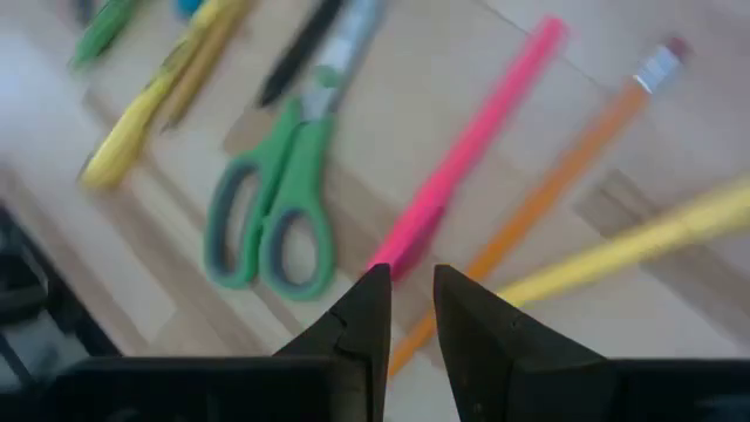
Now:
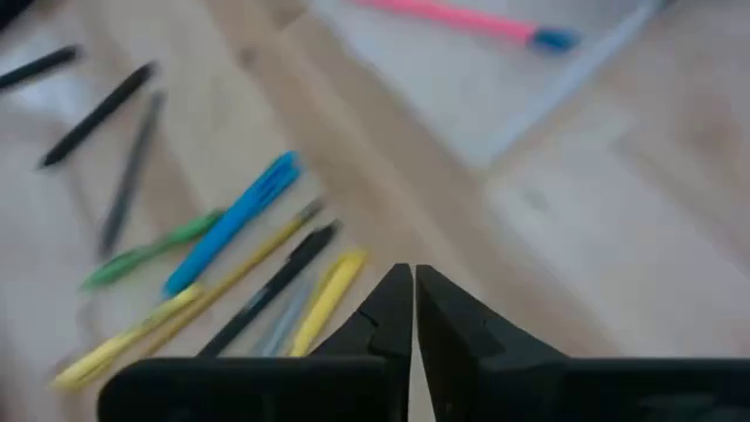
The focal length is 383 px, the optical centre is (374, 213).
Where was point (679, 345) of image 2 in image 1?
out of view
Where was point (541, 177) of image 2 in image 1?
out of view
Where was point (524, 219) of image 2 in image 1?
out of view
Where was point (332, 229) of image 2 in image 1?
out of view
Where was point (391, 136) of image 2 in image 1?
out of view
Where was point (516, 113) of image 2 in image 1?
out of view
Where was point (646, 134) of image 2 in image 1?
out of view
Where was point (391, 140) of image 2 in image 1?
out of view
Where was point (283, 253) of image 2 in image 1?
out of view
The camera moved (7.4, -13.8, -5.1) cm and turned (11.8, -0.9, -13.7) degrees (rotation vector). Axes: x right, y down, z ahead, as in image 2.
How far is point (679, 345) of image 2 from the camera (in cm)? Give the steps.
In image 1: out of view, so can't triangulate
Depth ≈ 18.7 cm
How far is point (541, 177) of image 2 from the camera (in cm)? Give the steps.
In image 1: out of view, so can't triangulate
Depth ≈ 22.5 cm
